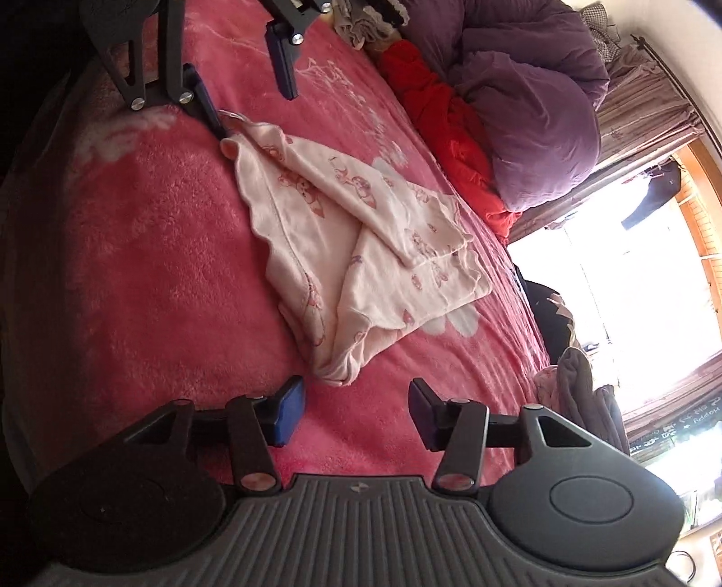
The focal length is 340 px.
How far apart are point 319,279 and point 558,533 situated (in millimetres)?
166

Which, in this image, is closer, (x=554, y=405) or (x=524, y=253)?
(x=554, y=405)

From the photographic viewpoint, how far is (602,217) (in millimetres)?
2692

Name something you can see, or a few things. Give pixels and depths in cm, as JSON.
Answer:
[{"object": "purple quilt", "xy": [533, 113], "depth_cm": 58.5}]

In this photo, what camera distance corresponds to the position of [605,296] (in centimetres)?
280.8

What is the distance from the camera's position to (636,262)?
8.425 ft

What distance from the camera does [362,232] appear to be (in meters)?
0.244

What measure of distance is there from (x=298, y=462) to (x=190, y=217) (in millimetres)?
115

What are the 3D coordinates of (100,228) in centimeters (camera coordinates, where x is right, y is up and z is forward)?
(-10.2, 3.1, 10.3)

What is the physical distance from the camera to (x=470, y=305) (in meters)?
0.391

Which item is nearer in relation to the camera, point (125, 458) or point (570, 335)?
point (125, 458)

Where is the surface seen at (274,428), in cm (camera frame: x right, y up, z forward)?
(-2.4, -3.5, 9.0)

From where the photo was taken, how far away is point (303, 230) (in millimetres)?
197

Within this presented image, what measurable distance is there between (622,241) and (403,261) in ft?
12.070

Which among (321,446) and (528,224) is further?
(528,224)

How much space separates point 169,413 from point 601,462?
10.8 centimetres

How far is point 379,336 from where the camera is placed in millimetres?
195

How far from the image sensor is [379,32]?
0.521 metres
